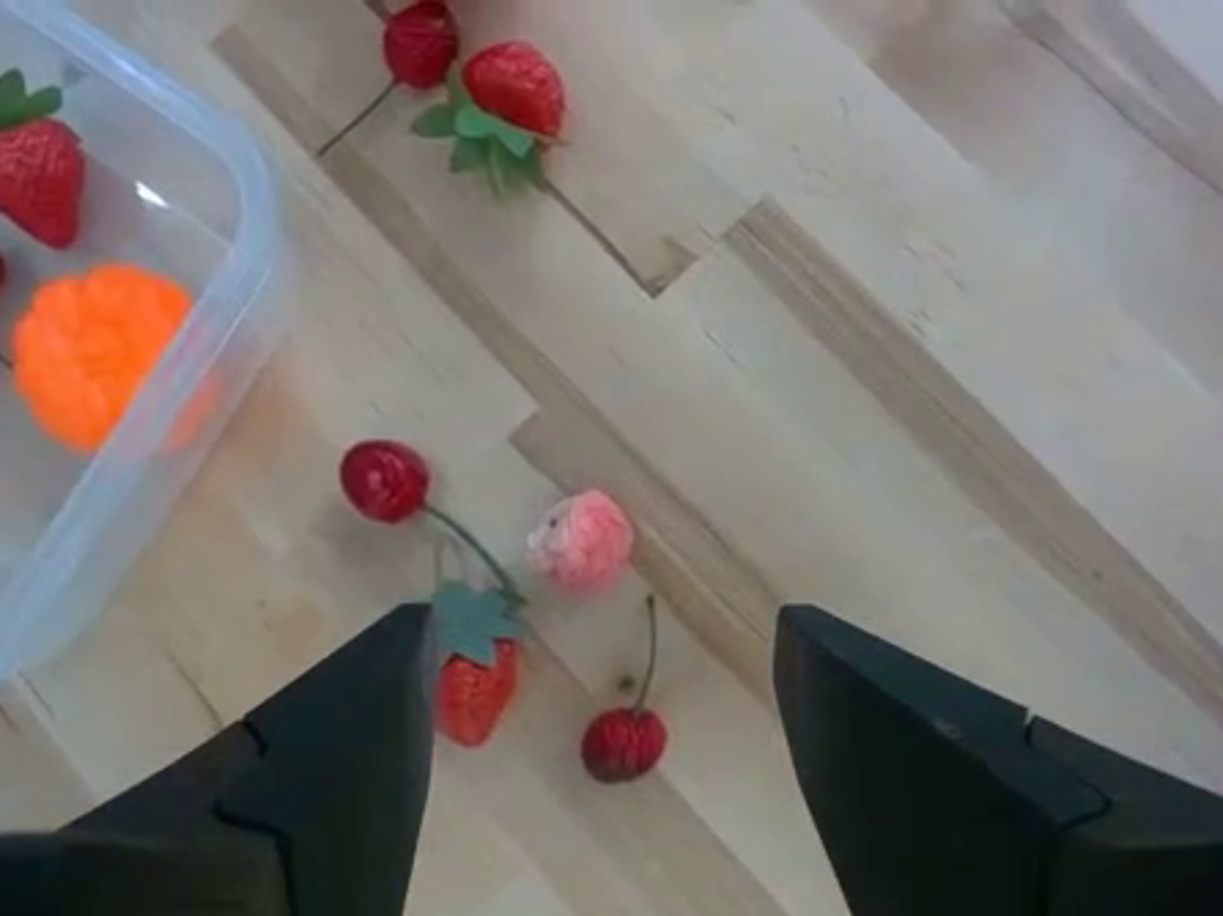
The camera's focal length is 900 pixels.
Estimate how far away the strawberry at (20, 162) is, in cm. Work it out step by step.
True size ≈ 4.6 cm
Edge pixels: (9, 72), (29, 230)
Apparent size = √((29 − 9)² + (230 − 72)²) = 159 px
Depth = focal length × true size ÷ apparent size = 900 × 4.6 ÷ 159 = 26.0 cm
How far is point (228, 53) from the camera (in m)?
0.274
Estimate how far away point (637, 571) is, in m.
0.250
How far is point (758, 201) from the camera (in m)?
0.250
